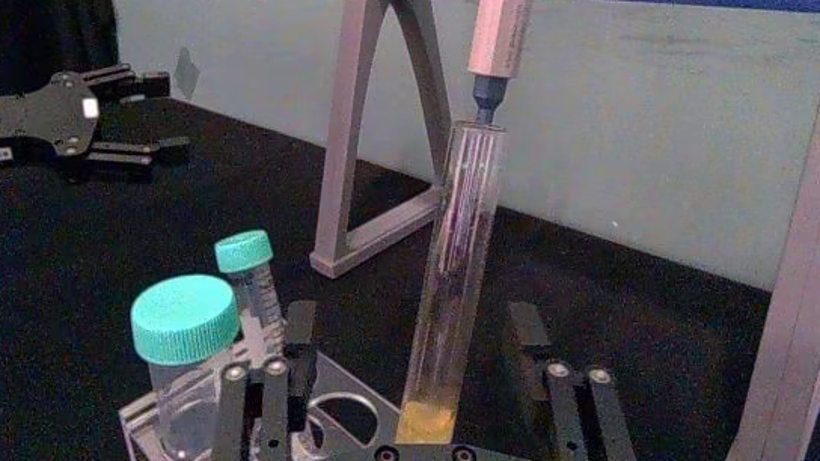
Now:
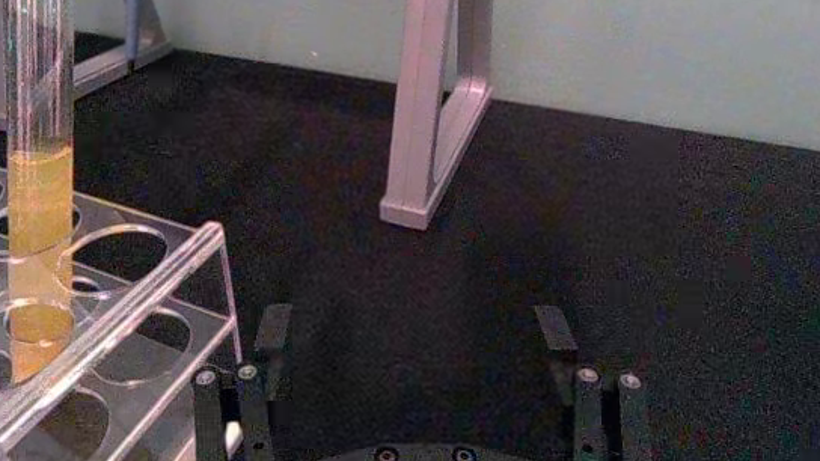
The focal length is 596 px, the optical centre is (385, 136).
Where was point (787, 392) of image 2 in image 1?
out of view
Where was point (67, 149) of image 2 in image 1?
[450, 410]
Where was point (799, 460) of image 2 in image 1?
out of view
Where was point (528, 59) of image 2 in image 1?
out of view
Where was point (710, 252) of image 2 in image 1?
out of view
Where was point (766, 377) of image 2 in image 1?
out of view
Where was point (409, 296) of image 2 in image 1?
out of view
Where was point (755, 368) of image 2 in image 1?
out of view
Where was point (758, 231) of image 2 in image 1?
out of view
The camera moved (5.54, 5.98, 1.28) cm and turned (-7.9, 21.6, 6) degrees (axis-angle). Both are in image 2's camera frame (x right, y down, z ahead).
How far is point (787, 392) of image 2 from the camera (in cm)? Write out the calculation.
Same point in image 1: out of view, so can't triangulate
Depth by eye: about 22.2 cm
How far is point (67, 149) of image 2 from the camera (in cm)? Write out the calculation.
Same point in image 1: (450, 410)
Lens distortion: small
With the camera's turn undone = (450, 410) rotated by (7.9, -21.6, -6) degrees = (248, 324)
Disparity in x = 248 - 67 = 181 px
Pixels from centre = 248 - 385 = -137 px
Depth = (focal length * move right - pixels from centre * move ahead) / disparity = (596 * 5.54 - (-137) * 1.28) / 181 = (3301.84 - (-175.36)) / 181 = 3477.2 / 181 = 19.2 cm
